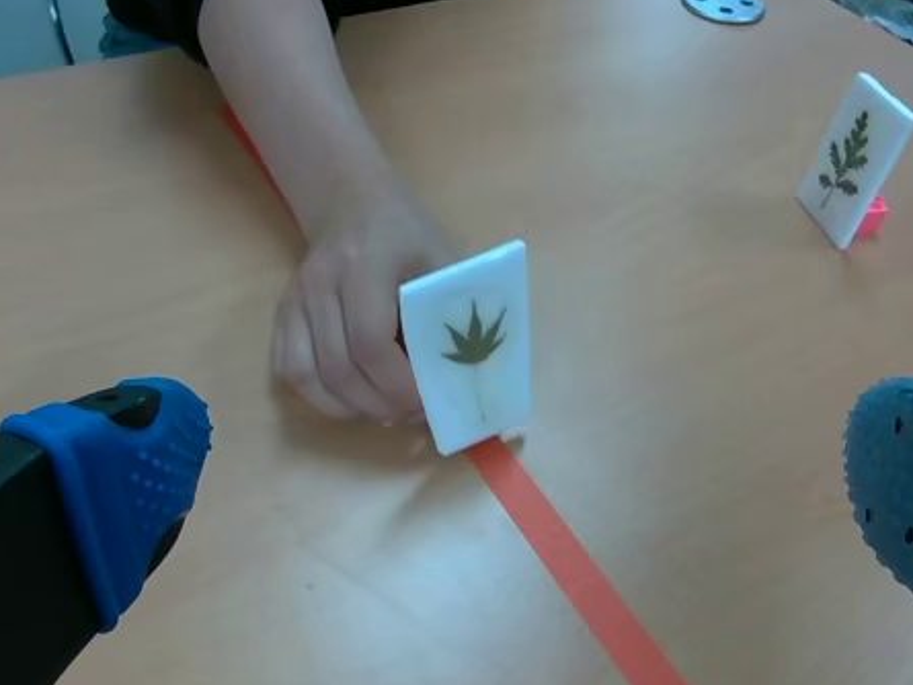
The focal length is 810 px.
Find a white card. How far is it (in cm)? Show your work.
Position in the image: (864, 140)
Opposite edges: (819, 223), (890, 94)
Apparent size = √((890 - 819)² + (223 - 94)²) = 147 px
True size ≈ 8.8 cm
Distance = focal length × true size / apparent size = 810 × 8.8 / 147 = 48.5 cm
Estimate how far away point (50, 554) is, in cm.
8.4
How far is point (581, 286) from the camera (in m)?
0.449
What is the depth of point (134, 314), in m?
0.408
